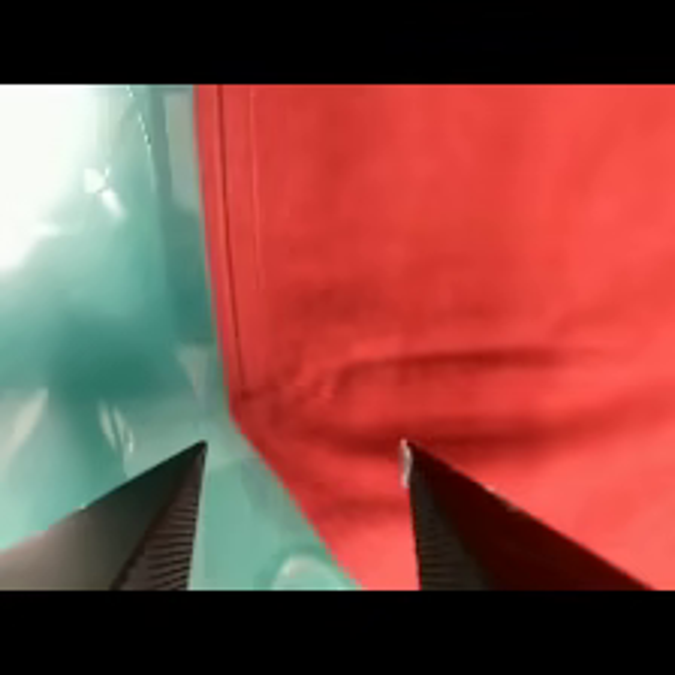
depth reading for the spot at 185,158	154 millimeters.
camera-nearest of the spot at 552,417 and the spot at 239,372	The spot at 239,372.
viewer distance to the spot at 640,348	206 millimeters.
the spot at 378,224 range from camera	170 millimeters.
the spot at 598,233 depth	186 millimeters.
line length the spot at 598,233 to the spot at 209,399	108 millimeters.
the spot at 209,399 z distance from camera	179 millimeters.
point-to-point distance the spot at 378,224–the spot at 185,158	47 millimeters.
